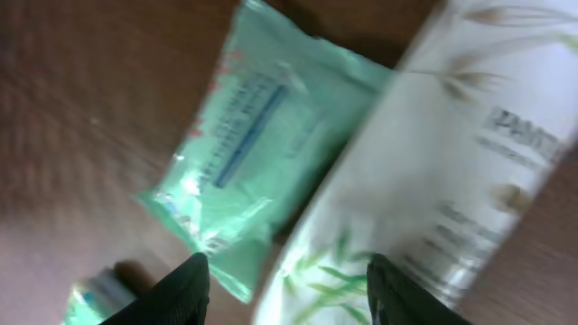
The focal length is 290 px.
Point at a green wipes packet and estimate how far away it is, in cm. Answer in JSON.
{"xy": [295, 87], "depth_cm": 12.0}
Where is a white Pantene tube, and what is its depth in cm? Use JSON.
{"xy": [450, 158], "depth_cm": 8.5}
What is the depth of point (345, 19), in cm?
13.7
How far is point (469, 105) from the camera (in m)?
0.082
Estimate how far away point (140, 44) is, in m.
0.192
